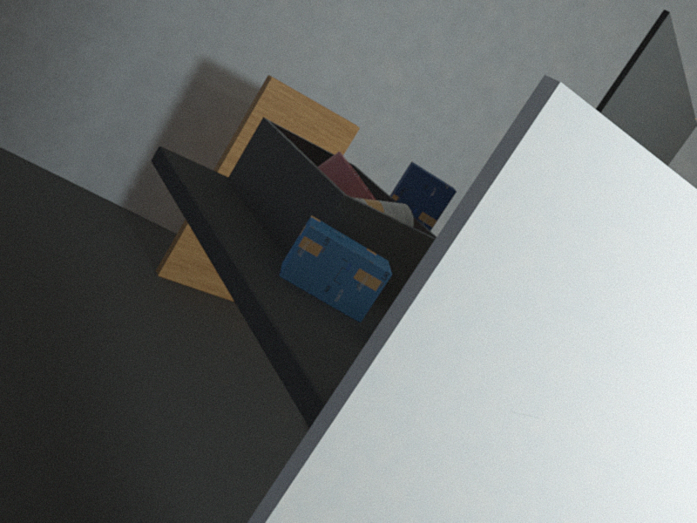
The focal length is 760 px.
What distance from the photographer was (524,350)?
72.4 centimetres

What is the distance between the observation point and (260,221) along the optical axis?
1.117 meters

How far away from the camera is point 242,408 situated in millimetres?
2514

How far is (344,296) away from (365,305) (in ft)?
0.094

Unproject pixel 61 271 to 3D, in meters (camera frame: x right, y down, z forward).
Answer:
(-0.995, 0.035, 2.648)

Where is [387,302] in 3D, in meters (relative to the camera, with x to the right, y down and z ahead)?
(0.056, 0.059, 1.106)

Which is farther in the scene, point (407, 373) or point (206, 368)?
point (206, 368)

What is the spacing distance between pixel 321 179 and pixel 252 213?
0.517ft

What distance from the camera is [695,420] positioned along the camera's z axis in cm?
93.1

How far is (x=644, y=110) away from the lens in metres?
1.046

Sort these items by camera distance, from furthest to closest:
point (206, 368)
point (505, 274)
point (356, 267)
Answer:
point (206, 368) > point (356, 267) > point (505, 274)

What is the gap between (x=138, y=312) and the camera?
270.7 centimetres

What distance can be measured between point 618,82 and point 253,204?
0.539 meters

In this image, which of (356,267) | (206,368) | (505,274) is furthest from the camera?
(206,368)

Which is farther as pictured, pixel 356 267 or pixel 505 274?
pixel 356 267

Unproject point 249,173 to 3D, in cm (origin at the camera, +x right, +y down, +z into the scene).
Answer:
(-15.4, -13.7, 118.6)

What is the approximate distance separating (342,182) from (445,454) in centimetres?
48.3

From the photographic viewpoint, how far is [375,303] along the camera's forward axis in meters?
1.087

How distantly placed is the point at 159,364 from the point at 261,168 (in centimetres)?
145.8

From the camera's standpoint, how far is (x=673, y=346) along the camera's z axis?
0.831 metres

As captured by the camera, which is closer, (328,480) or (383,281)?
(328,480)

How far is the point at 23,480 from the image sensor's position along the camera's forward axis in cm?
166.8

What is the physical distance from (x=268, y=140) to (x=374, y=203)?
21.3 centimetres
